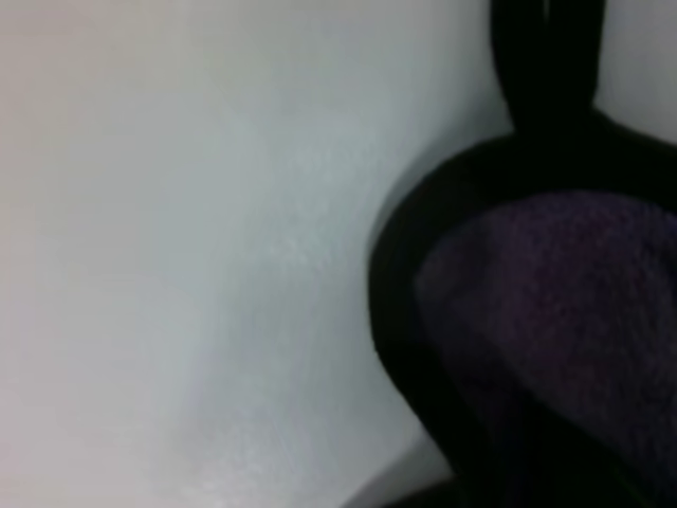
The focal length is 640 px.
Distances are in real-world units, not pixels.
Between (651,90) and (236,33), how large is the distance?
0.240 ft

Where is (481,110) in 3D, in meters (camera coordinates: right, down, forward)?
(0.027, -0.027, 0.117)

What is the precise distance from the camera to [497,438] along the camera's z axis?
0.414ft

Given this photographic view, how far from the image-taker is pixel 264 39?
0.113 metres

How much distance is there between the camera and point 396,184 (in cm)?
12.0

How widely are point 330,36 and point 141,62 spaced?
3.4 cm

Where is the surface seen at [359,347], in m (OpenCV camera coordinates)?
(0.005, 0.018, 0.129)

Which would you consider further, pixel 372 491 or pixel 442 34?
pixel 372 491

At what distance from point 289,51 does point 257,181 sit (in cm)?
2.4

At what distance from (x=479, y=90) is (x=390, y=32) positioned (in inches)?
0.75

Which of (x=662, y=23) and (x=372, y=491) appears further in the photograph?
(x=372, y=491)

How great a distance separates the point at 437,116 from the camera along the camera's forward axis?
0.382ft

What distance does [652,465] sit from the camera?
112 mm

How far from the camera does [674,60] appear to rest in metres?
0.111

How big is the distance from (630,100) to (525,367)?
53 millimetres

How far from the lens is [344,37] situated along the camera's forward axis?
113mm

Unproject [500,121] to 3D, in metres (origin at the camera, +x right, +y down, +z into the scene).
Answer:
(0.031, -0.025, 0.118)

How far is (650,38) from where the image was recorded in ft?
0.366

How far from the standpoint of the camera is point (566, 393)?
0.125m
